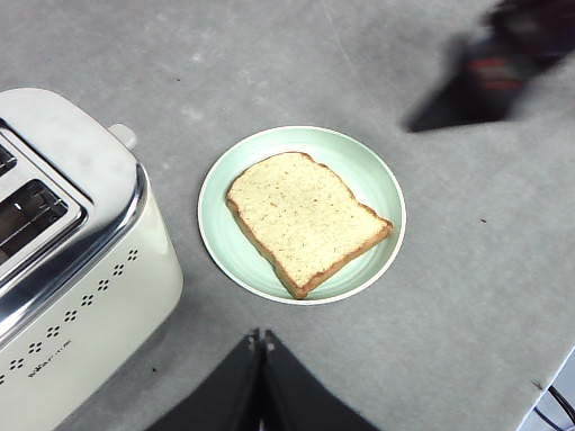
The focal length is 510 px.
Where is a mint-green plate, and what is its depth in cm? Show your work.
Position in the image: (356, 163)
Endpoints: (198, 215), (405, 215)
Span in the image = 405 − 198 = 207 px
True span ≈ 20.1 cm
Distance = focal length × true span ÷ span in the image = 510 × 20.1 ÷ 207 = 49.5 cm
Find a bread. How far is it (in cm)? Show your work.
Position in the image: (293, 206)
Endpoints: (257, 248), (343, 182)
Span in the image = √((343 − 257)² + (248 − 182)²) = 108 px
True span ≈ 11.0 cm
Distance = focal length × true span ÷ span in the image = 510 × 11.0 ÷ 108 = 51.9 cm
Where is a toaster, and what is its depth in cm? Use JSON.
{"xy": [20, 310], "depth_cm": 28.8}
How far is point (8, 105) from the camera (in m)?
0.349
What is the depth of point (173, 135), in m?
0.564
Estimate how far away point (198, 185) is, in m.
0.535
